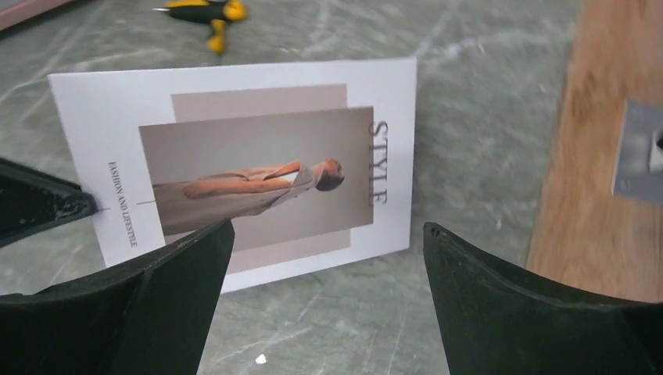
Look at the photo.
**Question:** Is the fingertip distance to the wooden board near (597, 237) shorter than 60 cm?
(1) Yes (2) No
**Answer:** (1) Yes

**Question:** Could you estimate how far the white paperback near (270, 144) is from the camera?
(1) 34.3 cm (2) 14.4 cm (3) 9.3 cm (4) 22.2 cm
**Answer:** (4) 22.2 cm

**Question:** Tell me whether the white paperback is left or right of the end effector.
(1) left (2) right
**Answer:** (1) left

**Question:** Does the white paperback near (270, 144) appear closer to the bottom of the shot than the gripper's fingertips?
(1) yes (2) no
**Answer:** (2) no

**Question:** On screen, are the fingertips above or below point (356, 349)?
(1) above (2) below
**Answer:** (1) above

